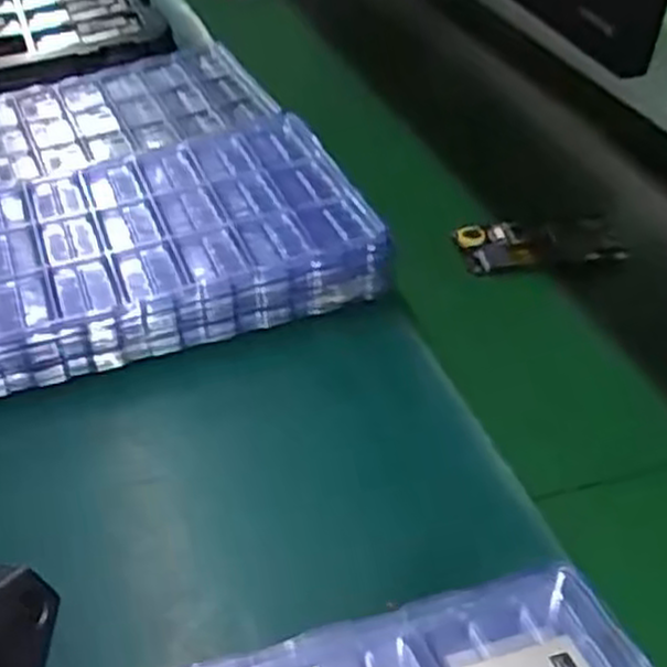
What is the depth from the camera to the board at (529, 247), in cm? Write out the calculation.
Edge pixels: (458, 252), (617, 239)
Physical span across the line of sight ≈ 12.9 cm
Span in the image = √((617 − 458)² + (252 − 239)²) = 160 px
Focal length ≈ 850 px
Distance from the camera = focal length × physical span ÷ span in the image = 850 × 12.9 ÷ 160 = 68.5 cm
